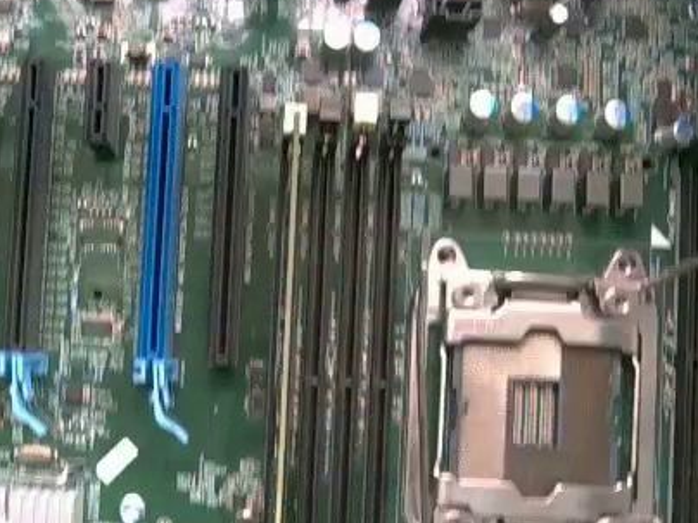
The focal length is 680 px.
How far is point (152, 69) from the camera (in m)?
0.208
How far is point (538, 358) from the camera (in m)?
0.206
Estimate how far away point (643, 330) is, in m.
0.207
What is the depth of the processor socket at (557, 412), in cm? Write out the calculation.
True span ≈ 7.5 cm
Edges: (409, 408), (653, 415)
Span in pixels = √((653 - 409)² + (415 - 408)²) = 244 px
Depth = focal length · true span / span in pixels = 680 · 7.5 / 244 = 20.9 cm
